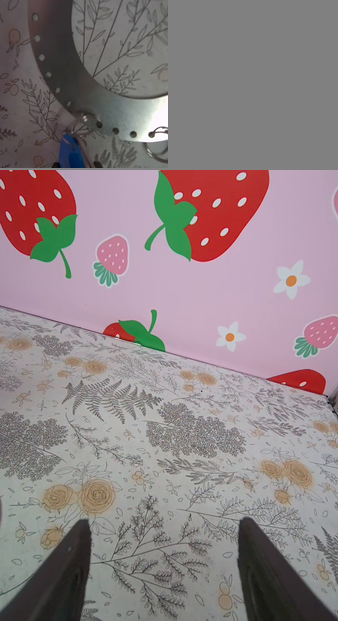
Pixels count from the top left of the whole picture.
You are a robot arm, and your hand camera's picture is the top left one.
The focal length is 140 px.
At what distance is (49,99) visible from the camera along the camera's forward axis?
0.324 feet

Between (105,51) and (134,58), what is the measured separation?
0.057 feet

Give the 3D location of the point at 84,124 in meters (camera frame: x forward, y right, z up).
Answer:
(0.100, 0.000, -0.027)

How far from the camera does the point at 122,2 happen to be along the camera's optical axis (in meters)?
0.083

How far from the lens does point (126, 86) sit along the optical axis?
0.303ft

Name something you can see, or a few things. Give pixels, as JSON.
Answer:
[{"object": "small split ring", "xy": [84, 119]}]

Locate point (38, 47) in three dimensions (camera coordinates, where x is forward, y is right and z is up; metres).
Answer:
(0.092, -0.030, 0.022)

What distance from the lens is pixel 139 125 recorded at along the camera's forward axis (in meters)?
0.097

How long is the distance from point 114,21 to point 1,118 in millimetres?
102

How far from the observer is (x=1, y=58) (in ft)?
0.314

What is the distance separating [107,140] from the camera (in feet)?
0.333

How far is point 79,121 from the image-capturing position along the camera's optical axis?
100mm

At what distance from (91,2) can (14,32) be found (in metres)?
0.052

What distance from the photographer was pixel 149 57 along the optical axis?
0.088 m

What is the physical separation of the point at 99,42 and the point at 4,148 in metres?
0.106
